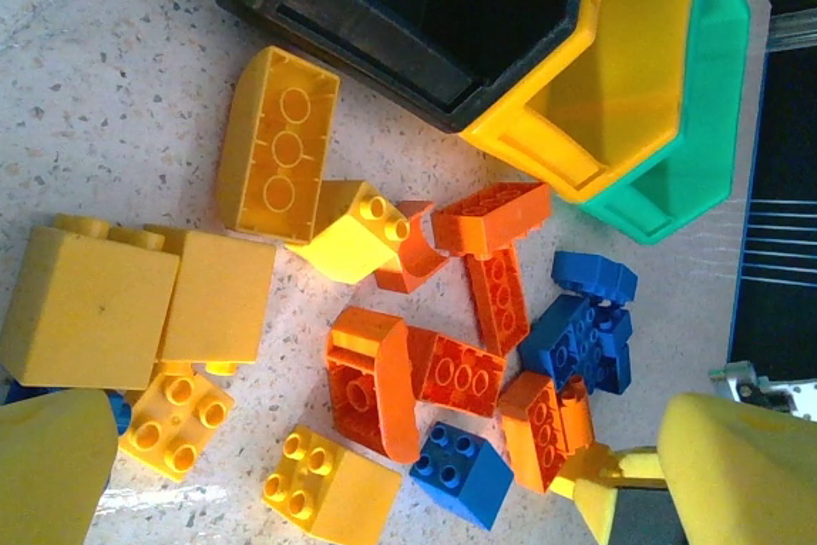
To drag the blue brick @ [460, 471] away from the yellow plastic brick @ [281, 115], should I pull it leftward in the picture?

no

If a hook dragged the yellow plastic brick @ [281, 115] horizontally until it lined up with the picture's centre, would it move right or left?

right

If the photo were rotated 90 degrees clockwise, which would be further left: the yellow plastic brick @ [281, 115] or the blue brick @ [460, 471]?

the blue brick

